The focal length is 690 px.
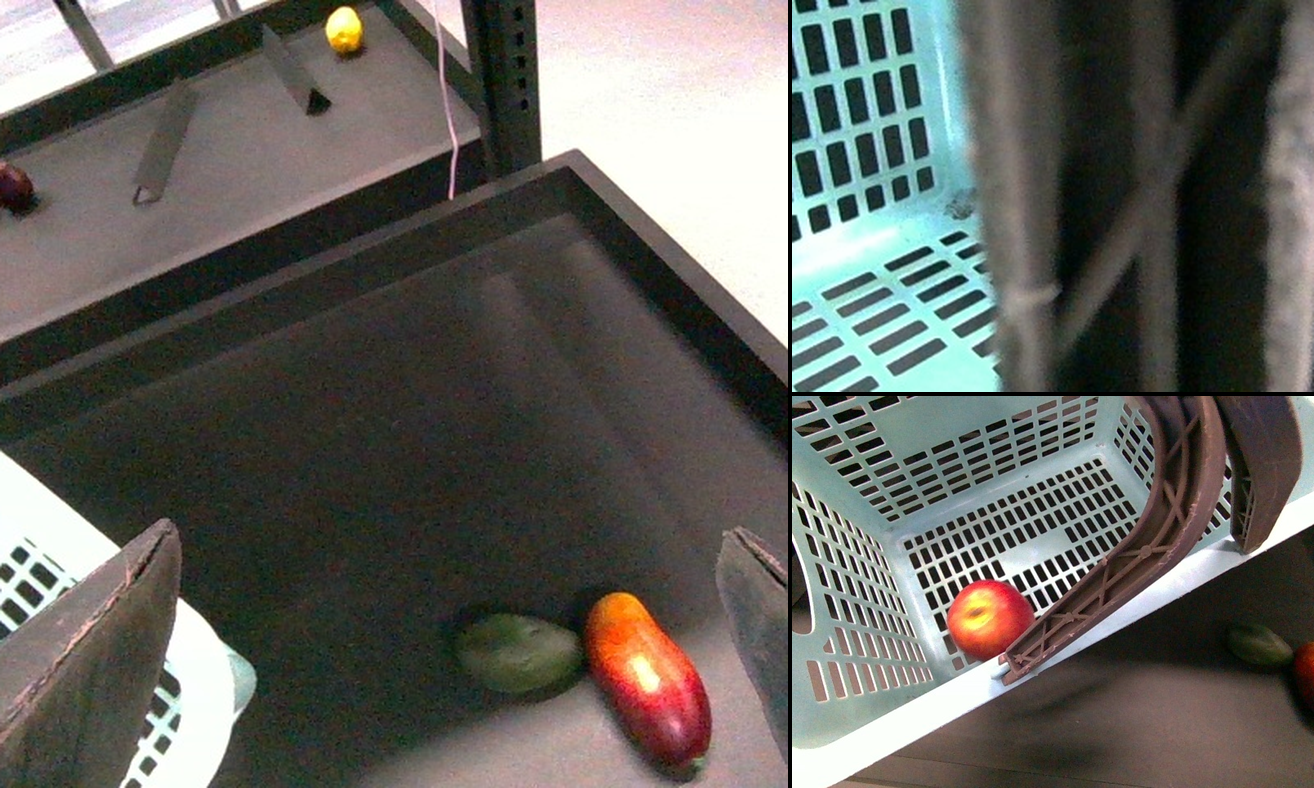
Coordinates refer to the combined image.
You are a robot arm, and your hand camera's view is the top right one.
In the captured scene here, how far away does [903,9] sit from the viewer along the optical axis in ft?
0.36

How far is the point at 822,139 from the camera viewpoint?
0.353 feet

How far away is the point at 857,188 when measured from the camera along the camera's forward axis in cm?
11.5

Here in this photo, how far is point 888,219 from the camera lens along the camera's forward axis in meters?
0.12

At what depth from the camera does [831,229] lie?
11.4 cm

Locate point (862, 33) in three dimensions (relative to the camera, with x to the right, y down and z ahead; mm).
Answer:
(-28, -24, 105)

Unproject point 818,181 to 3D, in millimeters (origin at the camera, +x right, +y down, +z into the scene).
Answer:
(-34, -2, 110)

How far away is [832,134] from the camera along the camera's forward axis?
4.27 inches

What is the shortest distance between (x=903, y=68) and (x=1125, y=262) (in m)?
0.07

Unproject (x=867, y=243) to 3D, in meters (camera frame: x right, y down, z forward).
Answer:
(-0.029, 0.007, 0.118)

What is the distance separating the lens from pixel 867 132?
4.41 inches

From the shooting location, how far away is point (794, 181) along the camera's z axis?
107 mm

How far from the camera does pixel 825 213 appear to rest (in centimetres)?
11.2
